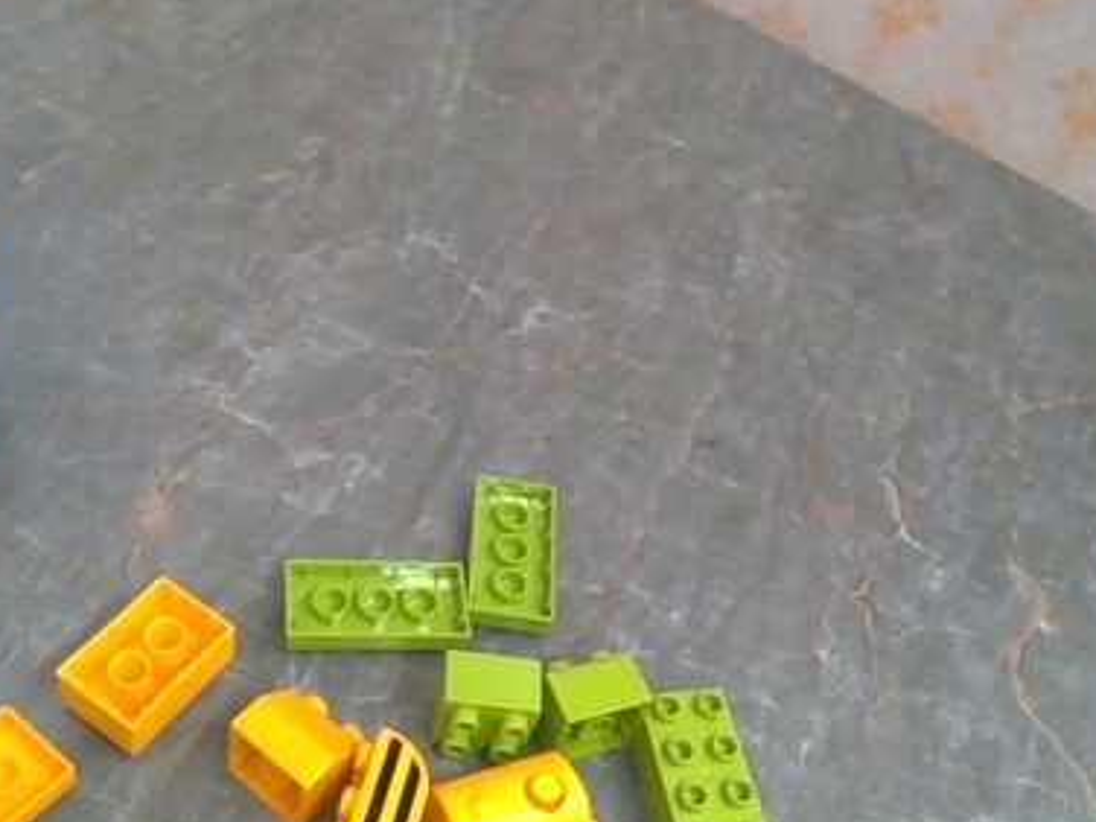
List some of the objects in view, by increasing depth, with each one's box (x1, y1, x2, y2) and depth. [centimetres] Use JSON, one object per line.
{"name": "green toy brick", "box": [434, 650, 542, 761], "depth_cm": 36.5}
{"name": "green toy brick", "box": [539, 653, 653, 758], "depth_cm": 37.0}
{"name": "yellow toy brick", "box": [55, 577, 236, 758], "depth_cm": 37.7}
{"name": "green toy brick", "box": [286, 560, 472, 650], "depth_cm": 40.7}
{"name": "green toy brick", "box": [469, 475, 560, 633], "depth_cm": 43.7}

